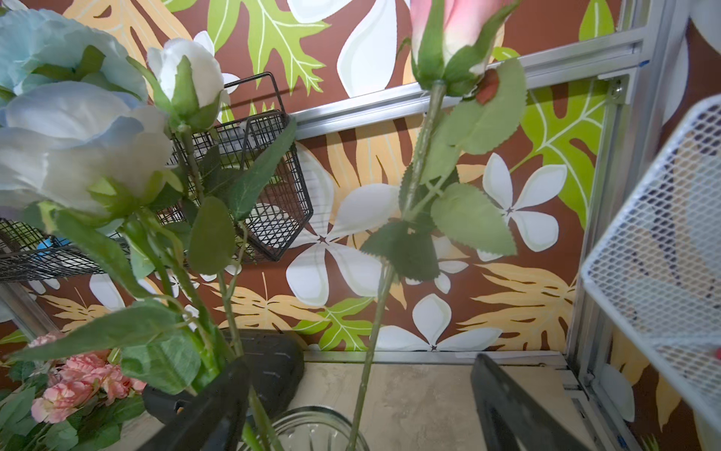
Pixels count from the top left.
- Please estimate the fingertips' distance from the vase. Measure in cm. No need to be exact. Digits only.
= 11
